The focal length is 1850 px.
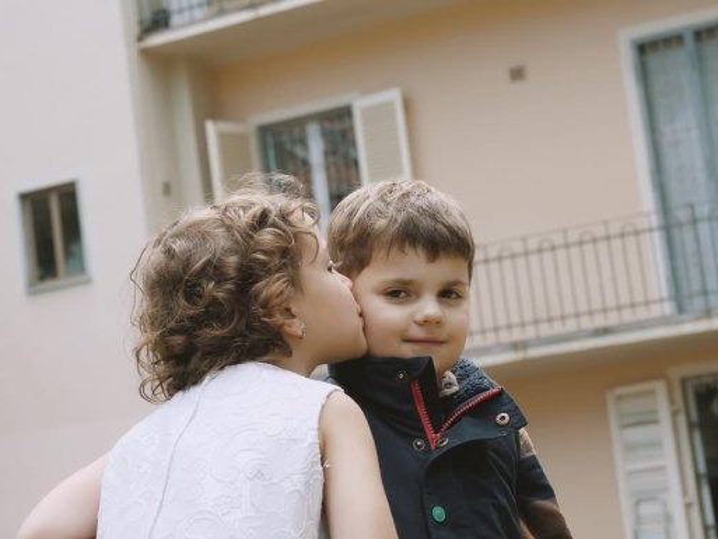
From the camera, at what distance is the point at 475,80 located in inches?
646

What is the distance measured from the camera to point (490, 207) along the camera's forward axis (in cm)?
1628

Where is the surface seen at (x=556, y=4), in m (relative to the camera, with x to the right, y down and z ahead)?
(1.72, -2.31, 16.17)

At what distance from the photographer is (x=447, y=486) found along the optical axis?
3532mm

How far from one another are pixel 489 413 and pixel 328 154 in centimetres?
1343

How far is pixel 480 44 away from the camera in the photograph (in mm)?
16437

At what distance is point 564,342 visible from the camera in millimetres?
15553

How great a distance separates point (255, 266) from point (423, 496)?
58 centimetres

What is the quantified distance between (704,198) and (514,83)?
1975 mm

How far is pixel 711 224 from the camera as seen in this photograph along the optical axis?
50.6ft

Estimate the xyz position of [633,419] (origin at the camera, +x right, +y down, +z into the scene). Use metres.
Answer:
(2.37, 1.30, 16.06)

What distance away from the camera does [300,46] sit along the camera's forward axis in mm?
17226

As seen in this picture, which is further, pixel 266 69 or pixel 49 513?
pixel 266 69

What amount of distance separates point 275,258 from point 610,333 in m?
12.2

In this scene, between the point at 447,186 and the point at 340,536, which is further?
the point at 447,186

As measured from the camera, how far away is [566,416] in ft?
53.5

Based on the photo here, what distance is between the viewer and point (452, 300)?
3761 mm

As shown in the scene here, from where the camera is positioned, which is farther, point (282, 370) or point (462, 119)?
point (462, 119)

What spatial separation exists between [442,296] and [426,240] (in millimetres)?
129

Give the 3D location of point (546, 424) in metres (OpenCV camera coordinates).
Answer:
(1.65, 1.37, 16.36)

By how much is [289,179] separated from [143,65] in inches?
539
